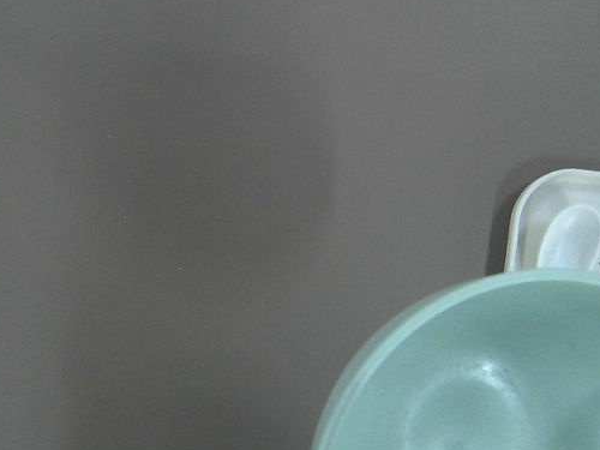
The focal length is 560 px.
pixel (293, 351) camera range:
34.7 centimeters
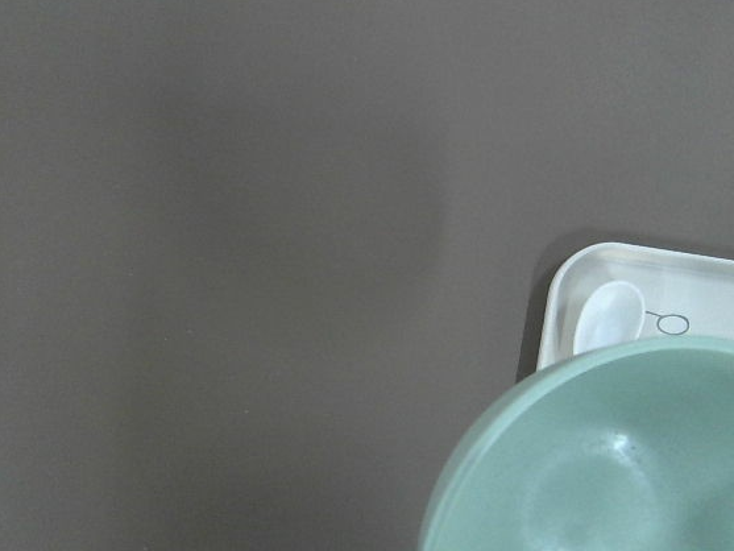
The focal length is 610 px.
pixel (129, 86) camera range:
33.3 centimeters
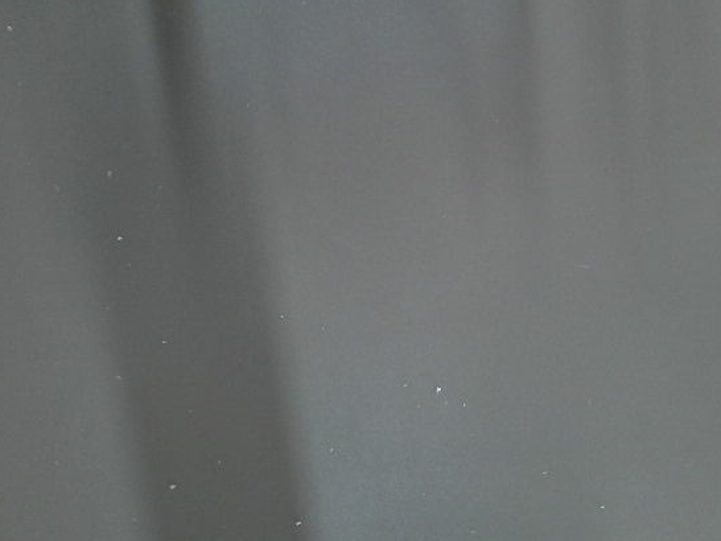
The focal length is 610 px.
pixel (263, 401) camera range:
35.5 centimeters
